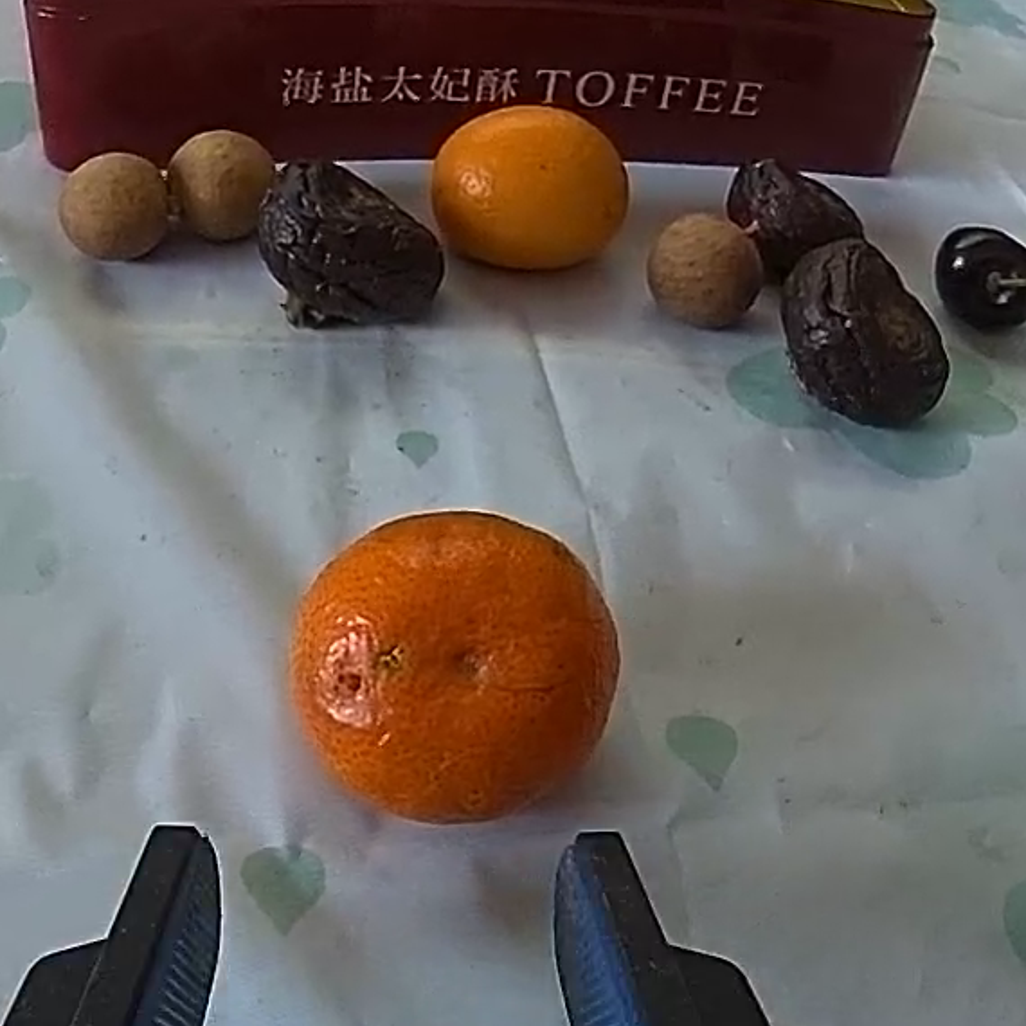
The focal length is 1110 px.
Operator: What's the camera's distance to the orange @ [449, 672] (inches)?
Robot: Looks like 5.2 in.
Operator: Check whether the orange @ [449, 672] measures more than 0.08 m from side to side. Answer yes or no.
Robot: No.
